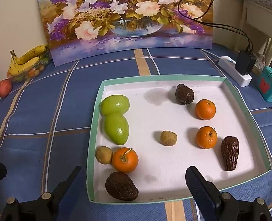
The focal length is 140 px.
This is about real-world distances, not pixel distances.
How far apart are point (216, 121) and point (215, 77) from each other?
115 millimetres

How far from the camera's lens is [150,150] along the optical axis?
20.4cm

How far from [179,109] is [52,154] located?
0.256m

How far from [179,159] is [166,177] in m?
0.035

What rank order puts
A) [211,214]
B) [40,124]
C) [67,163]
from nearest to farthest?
[211,214] → [67,163] → [40,124]

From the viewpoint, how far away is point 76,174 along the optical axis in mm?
85

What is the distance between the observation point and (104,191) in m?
0.166

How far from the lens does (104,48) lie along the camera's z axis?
0.423m

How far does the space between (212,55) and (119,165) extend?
47.2 cm

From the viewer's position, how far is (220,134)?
21.1 centimetres

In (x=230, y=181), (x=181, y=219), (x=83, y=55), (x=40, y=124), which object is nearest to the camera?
(x=181, y=219)

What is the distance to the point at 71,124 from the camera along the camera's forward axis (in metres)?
0.252

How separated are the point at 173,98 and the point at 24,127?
361mm

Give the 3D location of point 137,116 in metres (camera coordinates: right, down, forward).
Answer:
(0.003, 0.011, 0.248)

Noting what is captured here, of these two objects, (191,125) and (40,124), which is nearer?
(191,125)

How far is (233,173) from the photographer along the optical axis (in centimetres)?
16.3

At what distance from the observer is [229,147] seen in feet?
0.554

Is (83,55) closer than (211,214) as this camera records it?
No

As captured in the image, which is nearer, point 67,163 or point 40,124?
point 67,163

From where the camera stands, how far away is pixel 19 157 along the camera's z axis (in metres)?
0.206

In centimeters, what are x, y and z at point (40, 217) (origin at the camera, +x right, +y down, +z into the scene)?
(-5.0, 5.2, 4.0)

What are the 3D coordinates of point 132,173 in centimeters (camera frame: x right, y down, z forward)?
(-0.5, 9.0, 18.2)

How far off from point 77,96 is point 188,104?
24.5 centimetres
